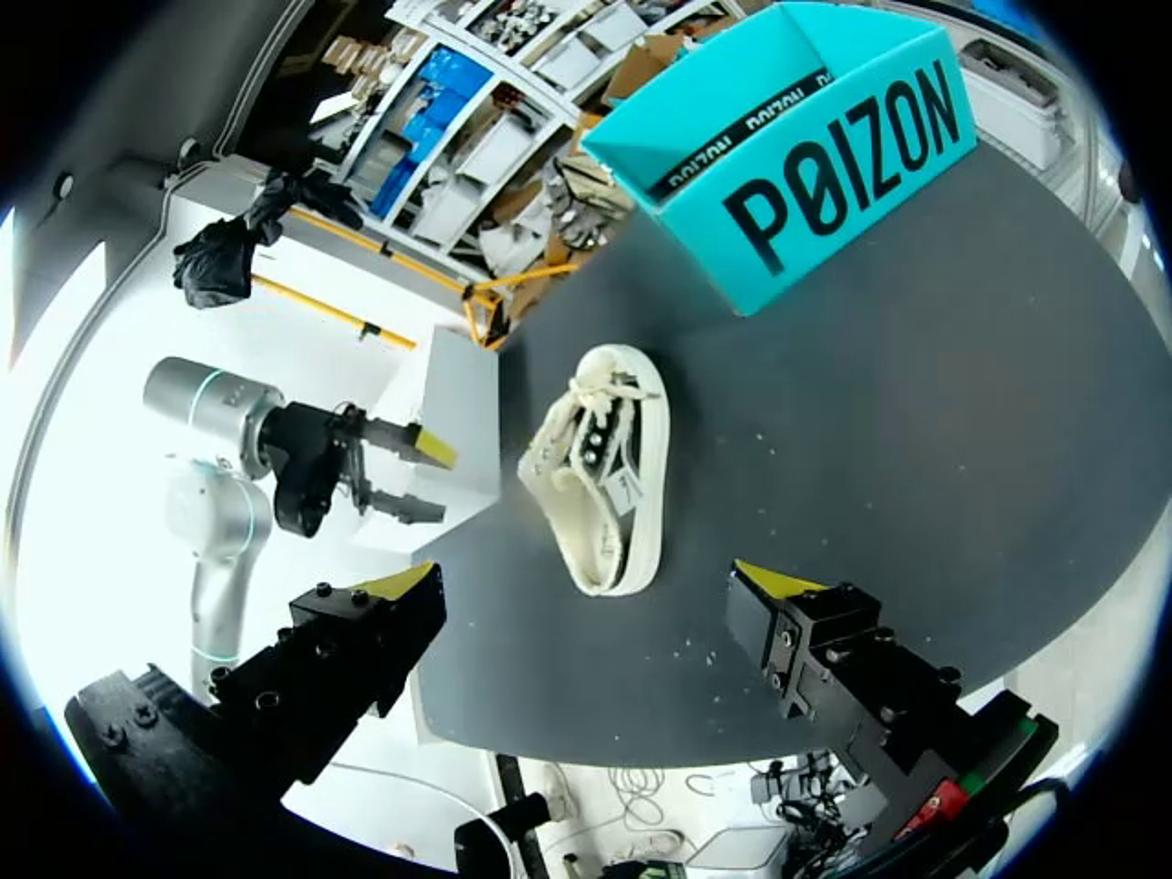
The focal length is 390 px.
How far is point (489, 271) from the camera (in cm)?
254.1
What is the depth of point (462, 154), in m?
1.669
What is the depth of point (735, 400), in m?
0.335
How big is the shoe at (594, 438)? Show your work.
True span ≈ 24.4 cm
Edges: (583, 591), (601, 347)
Span in pixels = √((601 − 583)² + (591 − 347)²) = 245 px
